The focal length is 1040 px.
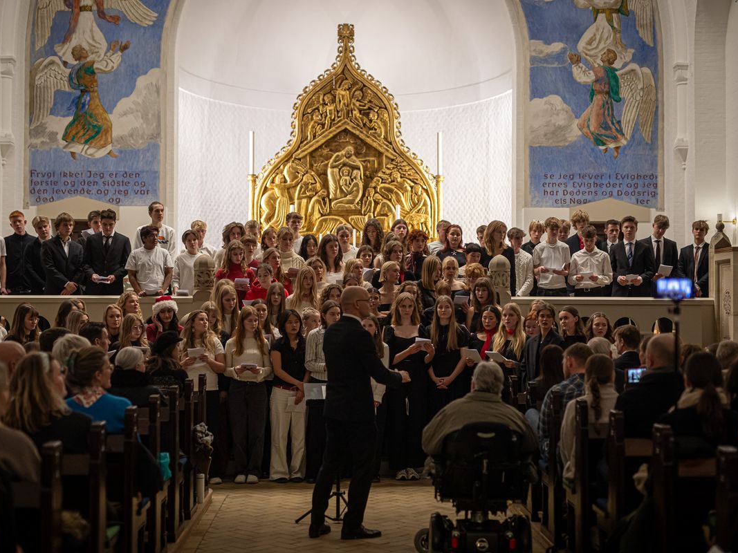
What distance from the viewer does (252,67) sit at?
2050 cm

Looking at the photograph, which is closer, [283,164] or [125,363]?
[125,363]

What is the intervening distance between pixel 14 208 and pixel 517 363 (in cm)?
1072

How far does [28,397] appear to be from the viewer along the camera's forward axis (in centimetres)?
512

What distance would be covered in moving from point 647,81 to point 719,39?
138cm

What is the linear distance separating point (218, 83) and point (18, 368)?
613 inches

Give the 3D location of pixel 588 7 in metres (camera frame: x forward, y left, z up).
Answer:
(18.47, -3.89, 4.77)

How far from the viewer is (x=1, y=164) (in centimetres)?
1726

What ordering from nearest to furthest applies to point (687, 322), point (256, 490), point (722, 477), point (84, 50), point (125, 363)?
1. point (722, 477)
2. point (125, 363)
3. point (256, 490)
4. point (687, 322)
5. point (84, 50)

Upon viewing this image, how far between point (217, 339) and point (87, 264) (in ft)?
12.3

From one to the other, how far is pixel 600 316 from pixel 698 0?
9402 millimetres

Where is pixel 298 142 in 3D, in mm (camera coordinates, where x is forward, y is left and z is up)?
(19012, 1291, 2462)

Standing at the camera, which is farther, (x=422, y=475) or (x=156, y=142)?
(x=156, y=142)

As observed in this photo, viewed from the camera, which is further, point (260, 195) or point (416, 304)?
point (260, 195)

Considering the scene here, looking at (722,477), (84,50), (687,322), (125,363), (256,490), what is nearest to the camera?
(722,477)

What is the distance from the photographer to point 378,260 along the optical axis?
12.1 m

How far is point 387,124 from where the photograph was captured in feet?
62.7

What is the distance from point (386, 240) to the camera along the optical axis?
12.6 meters

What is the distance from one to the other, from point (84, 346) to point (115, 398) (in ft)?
2.51

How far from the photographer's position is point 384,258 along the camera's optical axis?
11966 millimetres

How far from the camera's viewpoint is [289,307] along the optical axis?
1093 centimetres

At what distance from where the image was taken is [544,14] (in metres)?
18.5

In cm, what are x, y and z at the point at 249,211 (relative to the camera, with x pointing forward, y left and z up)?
(1898, 219, 120)
